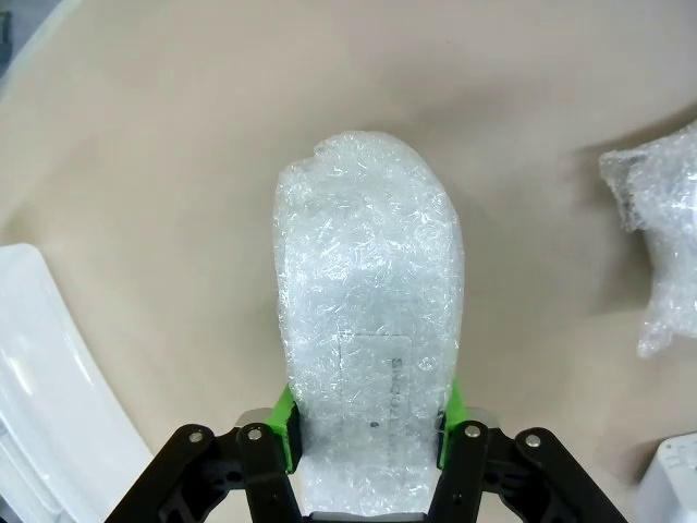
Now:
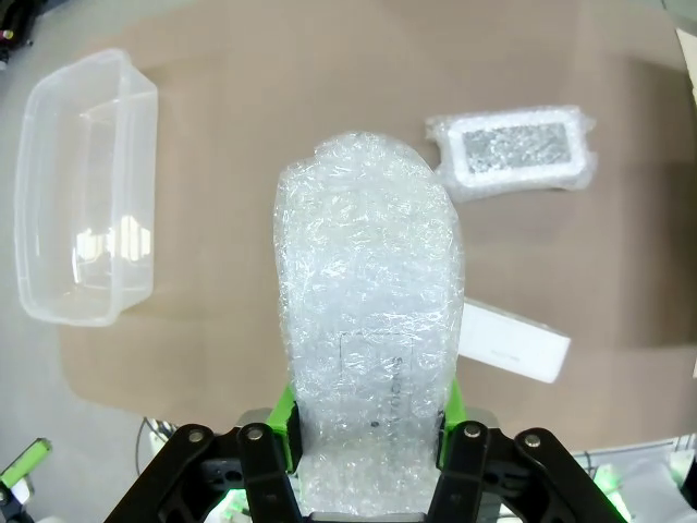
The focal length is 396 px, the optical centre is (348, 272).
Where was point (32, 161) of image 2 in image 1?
out of view
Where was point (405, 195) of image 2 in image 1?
moved
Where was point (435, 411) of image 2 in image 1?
moved
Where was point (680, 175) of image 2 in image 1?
out of view
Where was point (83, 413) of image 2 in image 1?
hidden
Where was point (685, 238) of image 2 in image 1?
out of view
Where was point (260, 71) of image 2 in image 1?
[164, 146]
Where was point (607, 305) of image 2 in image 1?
out of view
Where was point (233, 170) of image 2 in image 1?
[217, 360]
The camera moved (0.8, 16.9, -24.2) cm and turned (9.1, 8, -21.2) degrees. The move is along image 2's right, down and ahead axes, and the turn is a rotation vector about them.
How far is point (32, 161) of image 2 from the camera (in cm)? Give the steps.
Match in image 1: out of view, so can't triangulate
Estimated depth ≈ 41.2 cm
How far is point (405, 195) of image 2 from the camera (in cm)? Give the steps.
Match in image 1: it moved, so can't triangulate
Estimated depth ≈ 10.6 cm
